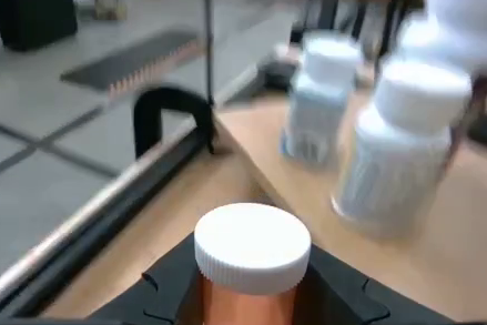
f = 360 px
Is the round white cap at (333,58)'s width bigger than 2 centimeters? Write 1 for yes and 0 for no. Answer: 1
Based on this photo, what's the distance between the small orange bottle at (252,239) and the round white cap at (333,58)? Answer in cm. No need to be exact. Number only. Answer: 19
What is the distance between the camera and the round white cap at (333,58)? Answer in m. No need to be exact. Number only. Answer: 0.23
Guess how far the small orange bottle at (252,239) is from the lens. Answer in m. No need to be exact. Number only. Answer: 0.08
